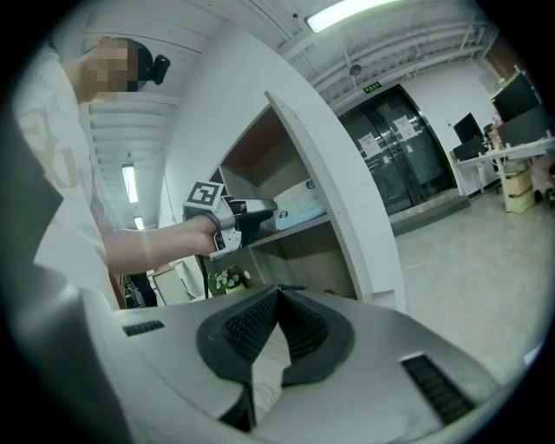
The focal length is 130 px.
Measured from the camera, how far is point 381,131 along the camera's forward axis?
78.62 inches

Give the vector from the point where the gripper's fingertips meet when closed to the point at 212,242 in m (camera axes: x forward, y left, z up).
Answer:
(0.119, 0.113, 0.009)

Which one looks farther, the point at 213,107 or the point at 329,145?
the point at 213,107

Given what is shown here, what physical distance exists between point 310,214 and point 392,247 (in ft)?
0.766

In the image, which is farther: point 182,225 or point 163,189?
point 163,189

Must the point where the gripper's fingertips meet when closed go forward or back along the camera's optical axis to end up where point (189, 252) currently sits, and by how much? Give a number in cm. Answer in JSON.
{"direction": "forward", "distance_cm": 10.2}

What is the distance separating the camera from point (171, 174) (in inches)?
51.68

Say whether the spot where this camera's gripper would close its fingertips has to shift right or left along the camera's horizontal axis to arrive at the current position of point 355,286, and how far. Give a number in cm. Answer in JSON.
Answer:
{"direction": "right", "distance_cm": 15.8}

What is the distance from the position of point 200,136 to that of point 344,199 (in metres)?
0.945

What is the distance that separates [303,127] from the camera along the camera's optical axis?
1.058ft

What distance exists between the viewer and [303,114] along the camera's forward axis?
320 millimetres

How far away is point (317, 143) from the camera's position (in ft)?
1.047

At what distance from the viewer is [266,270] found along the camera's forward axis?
389 mm

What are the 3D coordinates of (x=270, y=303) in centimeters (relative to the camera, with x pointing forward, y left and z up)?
(9.0, 0.5, -6.5)

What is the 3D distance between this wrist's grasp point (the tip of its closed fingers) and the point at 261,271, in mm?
289

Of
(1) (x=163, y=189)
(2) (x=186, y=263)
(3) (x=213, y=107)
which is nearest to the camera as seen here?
(3) (x=213, y=107)

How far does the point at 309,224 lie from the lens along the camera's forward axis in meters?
0.249

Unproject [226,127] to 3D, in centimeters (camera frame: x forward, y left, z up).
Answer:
(54.3, 24.9, 44.8)

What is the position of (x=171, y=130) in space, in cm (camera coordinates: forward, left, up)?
(118.6, 134.1, 111.7)

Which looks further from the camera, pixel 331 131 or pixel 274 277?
pixel 274 277

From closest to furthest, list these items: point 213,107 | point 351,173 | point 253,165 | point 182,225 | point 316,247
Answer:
point 182,225, point 351,173, point 316,247, point 253,165, point 213,107

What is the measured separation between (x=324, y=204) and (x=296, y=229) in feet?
0.261

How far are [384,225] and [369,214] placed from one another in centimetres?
4.6

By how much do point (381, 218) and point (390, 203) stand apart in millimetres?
2847

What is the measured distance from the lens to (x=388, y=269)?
27.3 centimetres

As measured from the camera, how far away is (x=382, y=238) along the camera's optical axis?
275mm

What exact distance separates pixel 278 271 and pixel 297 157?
373mm
